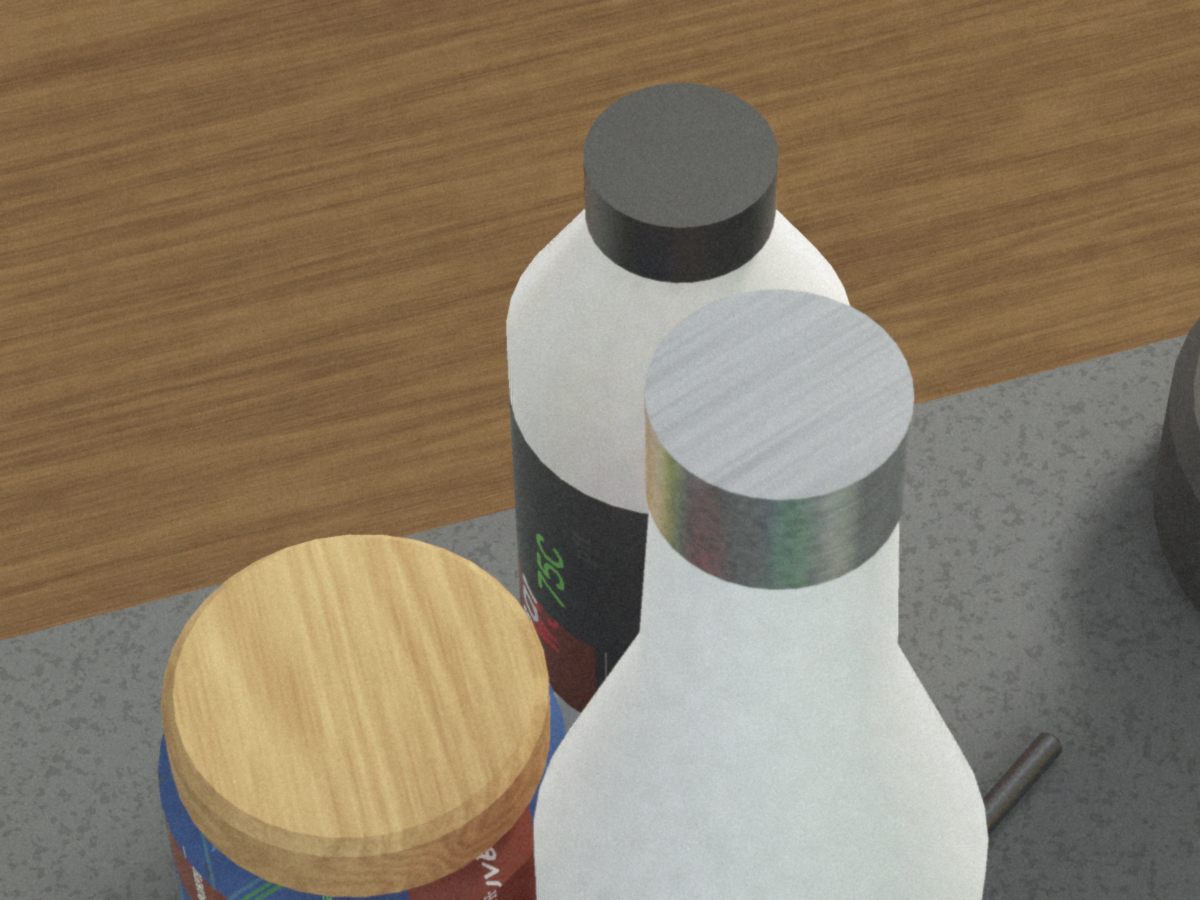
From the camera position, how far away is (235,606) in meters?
0.53

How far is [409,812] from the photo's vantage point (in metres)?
0.50

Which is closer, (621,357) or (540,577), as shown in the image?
(621,357)

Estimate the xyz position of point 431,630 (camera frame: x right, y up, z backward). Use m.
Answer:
(-0.025, -0.027, -0.524)

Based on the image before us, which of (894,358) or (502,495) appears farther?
(502,495)

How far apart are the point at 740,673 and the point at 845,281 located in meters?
0.78

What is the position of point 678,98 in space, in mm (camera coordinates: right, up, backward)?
(12, 55, -551)

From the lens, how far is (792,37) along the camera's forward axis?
3.555 ft

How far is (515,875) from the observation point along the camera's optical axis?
20.56 inches

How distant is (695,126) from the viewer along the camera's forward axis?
54.7 cm

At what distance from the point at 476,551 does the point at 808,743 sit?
249 millimetres

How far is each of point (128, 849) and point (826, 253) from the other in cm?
58.1

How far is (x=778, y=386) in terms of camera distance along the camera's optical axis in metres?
0.40

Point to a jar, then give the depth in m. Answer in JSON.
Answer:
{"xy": [356, 730], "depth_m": 0.513}

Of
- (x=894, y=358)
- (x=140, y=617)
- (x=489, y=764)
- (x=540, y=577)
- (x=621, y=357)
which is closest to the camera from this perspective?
(x=894, y=358)

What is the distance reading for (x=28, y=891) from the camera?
0.62 meters

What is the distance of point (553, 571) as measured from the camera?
0.60 meters

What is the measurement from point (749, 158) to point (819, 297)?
0.469 ft
